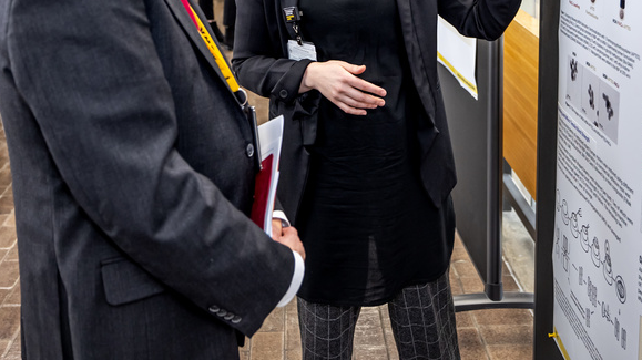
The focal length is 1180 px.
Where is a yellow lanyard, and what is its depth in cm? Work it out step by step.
Pixel: (215, 53)
Edges: (189, 6), (236, 90)
Size in pixels = sqrt((236 - 189)^2 + (90 - 6)^2) = 96 px
Real size ≈ 15.6 cm
Depth = focal length * real size / size in pixels = 1180 * 15.6 / 96 = 191.8 cm
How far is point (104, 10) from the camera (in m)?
1.665
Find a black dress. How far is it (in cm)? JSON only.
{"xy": [365, 155], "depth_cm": 239.0}
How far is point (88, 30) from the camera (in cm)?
165.5
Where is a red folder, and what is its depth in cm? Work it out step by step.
Pixel: (267, 173)
Edges: (265, 232), (273, 119)
Size in pixels = sqrt((273 - 265)^2 + (232 - 119)^2) = 113 px
Real size ≈ 18.6 cm
Depth = focal length * real size / size in pixels = 1180 * 18.6 / 113 = 194.2 cm
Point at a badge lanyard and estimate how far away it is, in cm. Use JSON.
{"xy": [221, 63], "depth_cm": 189.6}
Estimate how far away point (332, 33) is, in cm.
237.0
